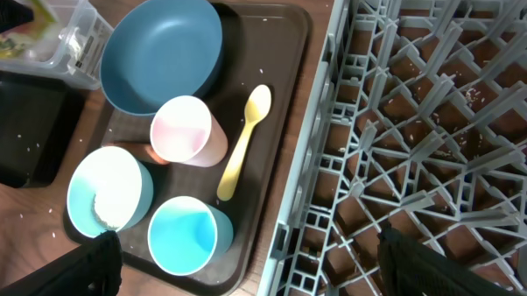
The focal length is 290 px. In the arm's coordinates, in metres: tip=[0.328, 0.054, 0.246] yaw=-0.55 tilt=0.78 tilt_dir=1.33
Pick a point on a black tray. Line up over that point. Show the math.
Black tray: at (265, 28)
Going straight down, the gripper lands at: (308, 244)
Offset right in the image ≈ -0.043 m
Offset up in the image ≈ 0.303 m
Image right, in the arm's axes = (cos(yaw), sin(yaw)) = (cos(-0.55), sin(-0.55)) = (0.853, -0.523)
Image up, in the arm's axes = (-sin(yaw), cos(yaw)) = (0.523, 0.853)
Move = offset right × image right + offset up × image up = -0.043 × (0.853, -0.523) + 0.303 × (0.523, 0.853) = (0.122, 0.281) m
Goal = tip + move = (0.328, 0.054) + (0.122, 0.281) = (0.450, 0.335) m
Distance to move = √(0.122² + 0.281²) = 0.306 m
Lined up to begin with (within 0.02 m)? 0.306 ≥ 0.02, so no
